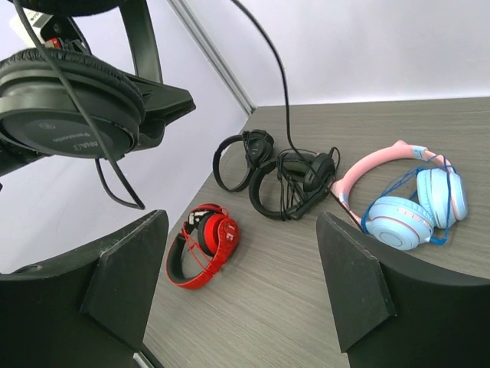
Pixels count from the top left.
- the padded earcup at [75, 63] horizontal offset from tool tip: Left: 7.6cm.
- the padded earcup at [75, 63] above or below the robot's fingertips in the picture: Above.
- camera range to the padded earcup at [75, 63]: 13.6cm.
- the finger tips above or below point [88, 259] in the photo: Above.
